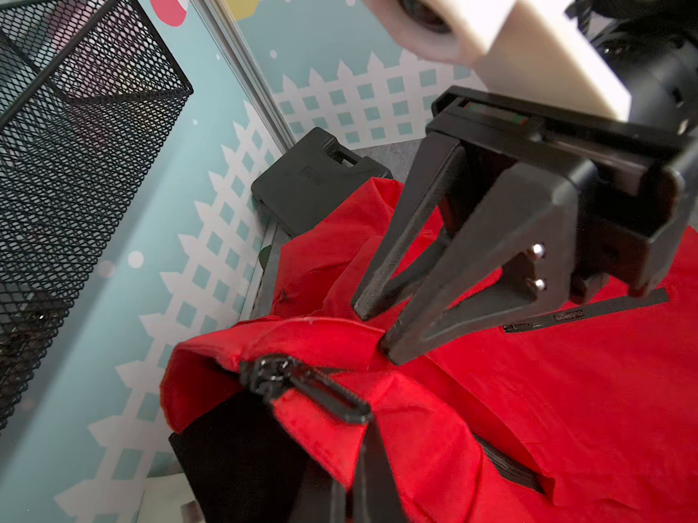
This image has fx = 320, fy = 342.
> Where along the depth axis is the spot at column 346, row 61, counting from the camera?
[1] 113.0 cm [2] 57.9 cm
[2]
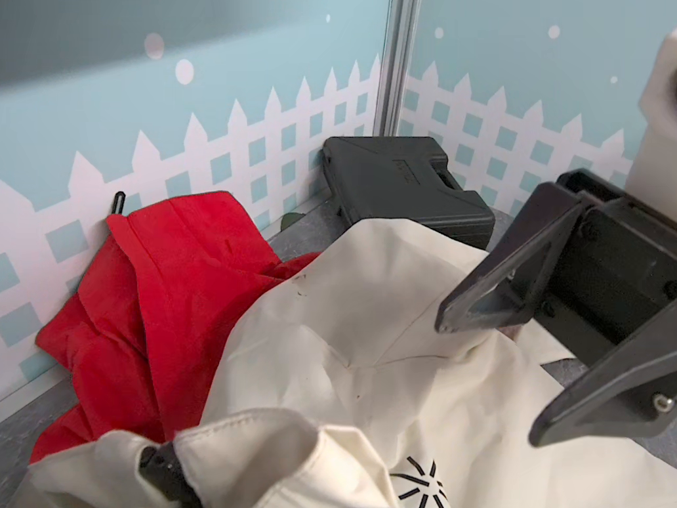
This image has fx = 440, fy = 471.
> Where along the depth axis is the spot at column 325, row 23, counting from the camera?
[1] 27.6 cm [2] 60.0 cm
[2]
